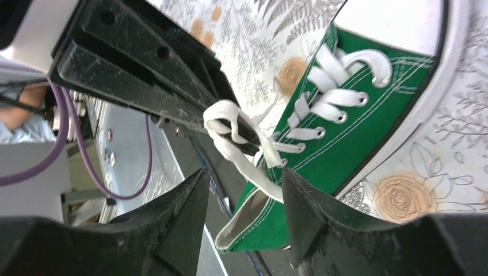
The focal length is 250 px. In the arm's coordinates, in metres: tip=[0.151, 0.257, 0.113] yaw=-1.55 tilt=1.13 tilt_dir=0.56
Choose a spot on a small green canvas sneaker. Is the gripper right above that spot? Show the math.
Small green canvas sneaker: at (373, 85)
Where the gripper would land: (275, 168)
Gap right in the picture ≈ 0.048 m
Gap up in the picture ≈ 0.053 m
Picture right, in the arm's axes = (cos(yaw), sin(yaw)) = (cos(-1.55), sin(-1.55)) = (0.021, -1.000)
Picture up, in the arm's axes = (-sin(yaw), cos(yaw)) = (1.000, 0.021)
Move = gap right × picture right + gap up × picture up = 0.048 × (0.021, -1.000) + 0.053 × (1.000, 0.021) = (0.054, -0.047) m
New position = tip + move = (0.151, 0.257) + (0.054, -0.047) = (0.205, 0.210) m
Distance to move = √(0.054² + (-0.047)²) = 0.072 m
Lined up (within 0.02 m)? 0.072 ≥ 0.02, so no
